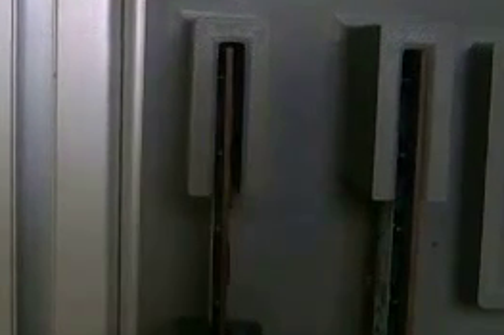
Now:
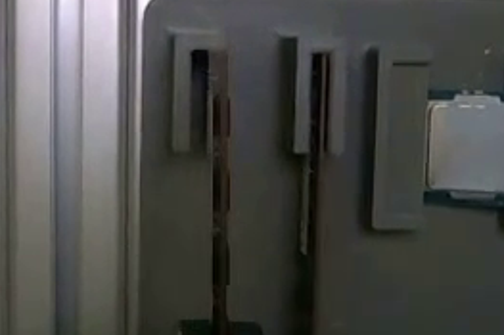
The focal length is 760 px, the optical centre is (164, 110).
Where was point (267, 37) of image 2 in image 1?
[327, 25]
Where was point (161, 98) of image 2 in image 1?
[171, 113]
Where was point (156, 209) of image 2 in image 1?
[161, 274]
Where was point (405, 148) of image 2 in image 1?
out of view
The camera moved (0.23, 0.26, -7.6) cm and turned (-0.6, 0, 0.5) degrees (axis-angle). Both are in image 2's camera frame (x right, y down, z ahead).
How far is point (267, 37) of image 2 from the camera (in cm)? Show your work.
Same point in image 1: (327, 25)
Lens distortion: small
Corrected for the turn = (327, 25) rotated by (0.6, 0, -0.5) degrees = (326, 16)
Disparity in x = 326 - 267 = 59 px
Pixels from centre = 326 - 164 = 162 px
Depth = (focal length * move right - pixels from centre * move ahead) / disparity = (760 * 0.23 - 162 * (-7.6)) / 59 = (174.8 - (-1231.2)) / 59 = 1406 / 59 = 23.8 cm
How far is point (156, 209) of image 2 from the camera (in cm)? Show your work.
Same point in image 1: (161, 274)
Lens distortion: small
Corrected for the turn = (161, 274) rotated by (0.6, 0, -0.5) degrees = (162, 266)
Disparity in y = 266 - 209 = 57 px
Pixels from centre = 266 - 110 = 156 px
Depth = (focal length * move down - pixels from centre * move ahead) / disparity = (760 * 0.26 - 156 * (-7.6)) / 57 = (197.6 - (-1185.6)) / 57 = 1383.2 / 57 = 24.3 cm
